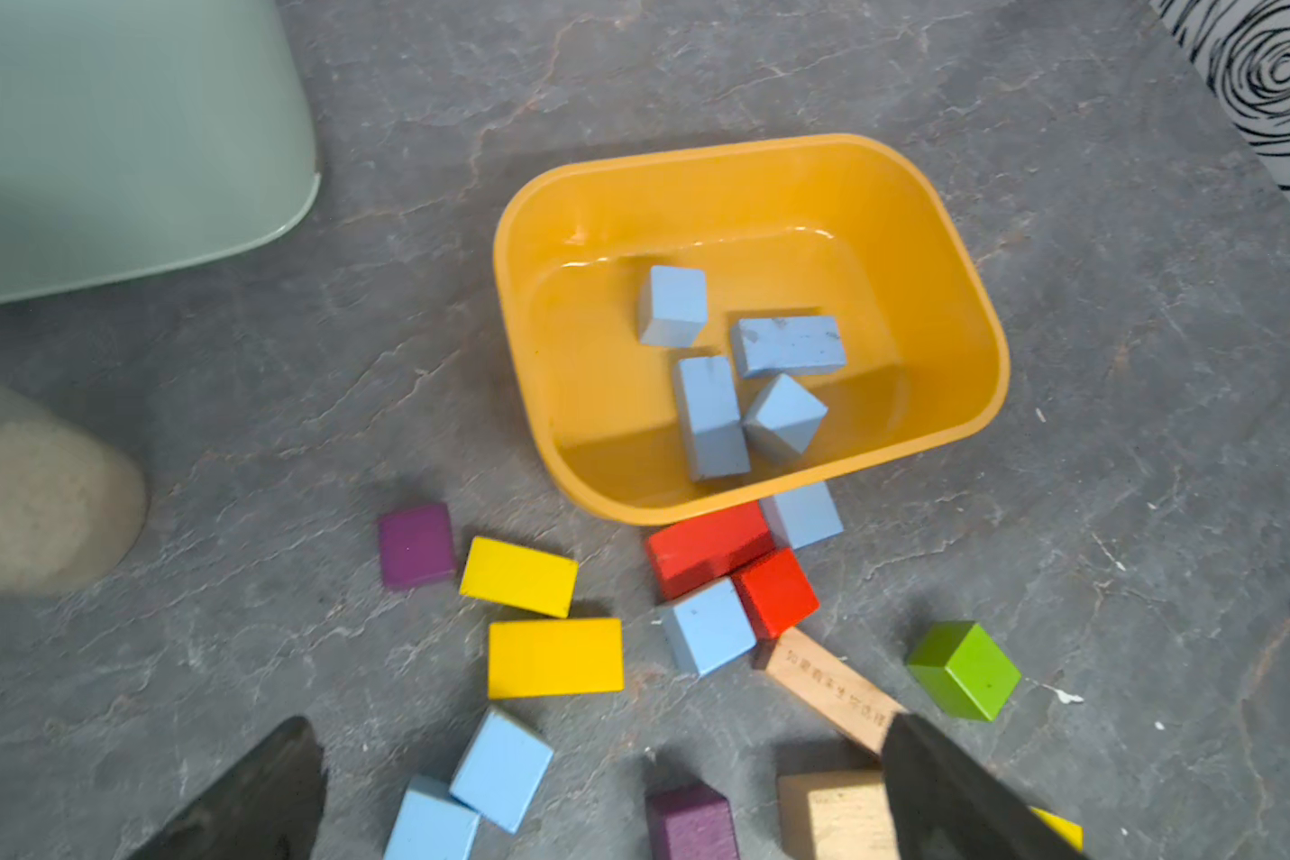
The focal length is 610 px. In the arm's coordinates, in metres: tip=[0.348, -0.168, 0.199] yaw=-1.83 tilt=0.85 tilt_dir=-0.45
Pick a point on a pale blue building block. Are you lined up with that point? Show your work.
Pale blue building block: pixel (717, 453)
Spot straight below the gripper: (513, 663)
Gap right in the image ~ 0.098 m
Gap up in the image ~ 0.090 m
Image right, in the arm's axes = (cos(yaw), sin(yaw)) = (cos(-1.83), sin(-1.83)) = (-0.256, -0.967)
Image up, in the arm's axes = (-sin(yaw), cos(yaw)) = (0.967, -0.256)
Move = gap right * image right + gap up * image up = 0.098 * (-0.256, -0.967) + 0.090 * (0.967, -0.256) = (0.062, -0.118) m
Goal = tip + move = (0.348, -0.168) + (0.062, -0.118) = (0.410, -0.286) m
Distance to move = sqrt(0.062**2 + (-0.118)**2) = 0.133 m
Lined up (within 0.02 m)? 0.133 >= 0.02, so no
